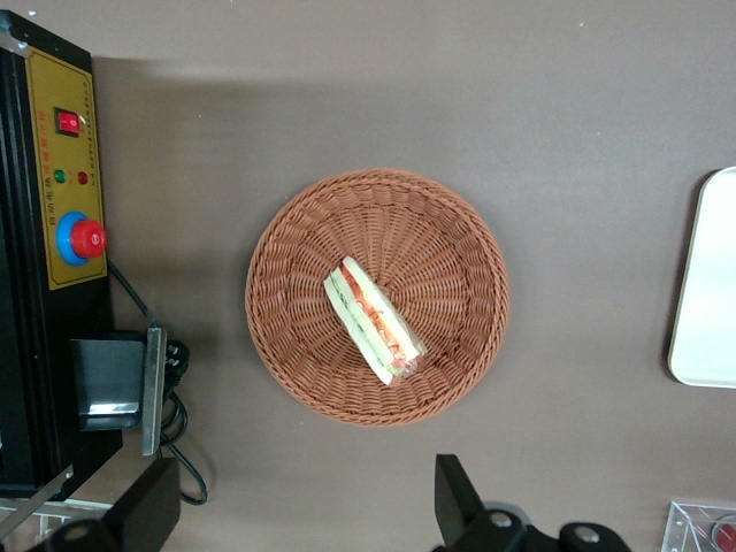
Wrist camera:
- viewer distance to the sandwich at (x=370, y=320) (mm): 465
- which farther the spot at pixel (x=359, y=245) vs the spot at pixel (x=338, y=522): spot at pixel (x=338, y=522)
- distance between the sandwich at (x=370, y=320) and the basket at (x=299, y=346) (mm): 128
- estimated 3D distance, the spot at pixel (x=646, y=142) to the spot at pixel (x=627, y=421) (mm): 347
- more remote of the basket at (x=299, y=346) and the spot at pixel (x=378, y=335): basket at (x=299, y=346)
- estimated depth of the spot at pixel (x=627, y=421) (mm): 572
